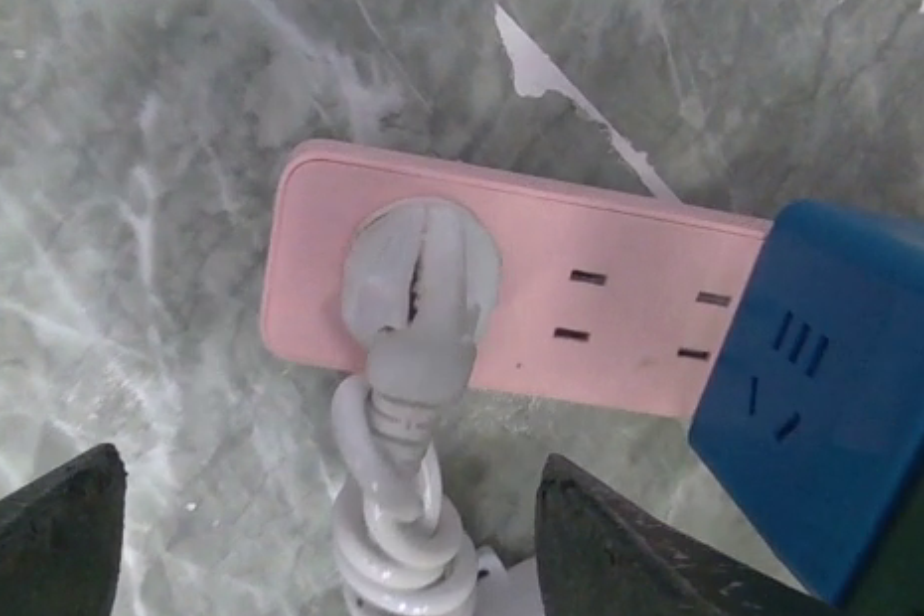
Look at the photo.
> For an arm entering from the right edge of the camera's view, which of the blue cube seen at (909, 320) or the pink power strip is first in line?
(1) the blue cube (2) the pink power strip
1
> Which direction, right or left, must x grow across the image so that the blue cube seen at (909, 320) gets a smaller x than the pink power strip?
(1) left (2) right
1
